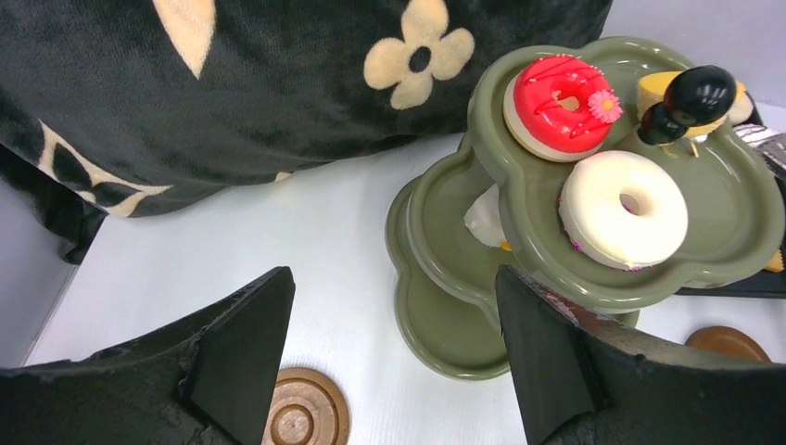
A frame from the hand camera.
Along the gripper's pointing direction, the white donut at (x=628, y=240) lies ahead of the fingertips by 4.4 centimetres.
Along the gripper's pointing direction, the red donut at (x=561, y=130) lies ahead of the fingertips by 10.4 centimetres.
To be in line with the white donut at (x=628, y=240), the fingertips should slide 12.2 centimetres to the right.
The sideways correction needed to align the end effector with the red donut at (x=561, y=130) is 9.5 centimetres to the right.
